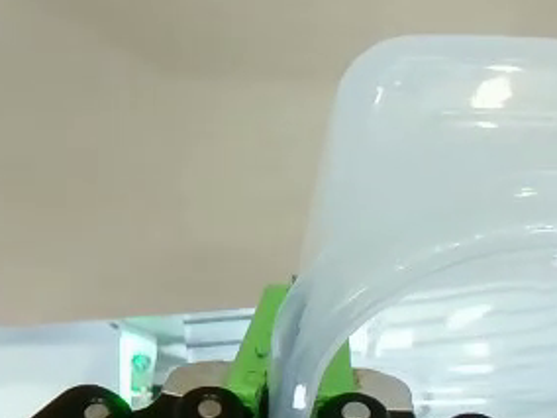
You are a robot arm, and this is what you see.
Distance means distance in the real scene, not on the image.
The estimated distance from point (130,360) to point (140,369) is 1.7 centimetres.
The camera sees point (140,369) at a depth of 58.8 centimetres.
Along the camera's viewing axis, point (57,185) is 35.6 centimetres out.
The depth of point (375,22) is 33.1 centimetres.
From where the picture was taken, point (330,42) is about 33.4 centimetres away.
Straight-line distance, point (159,340) to point (57,185): 27.9 centimetres.
From the viewpoint of this photo, point (130,360) is 57.7 centimetres away.
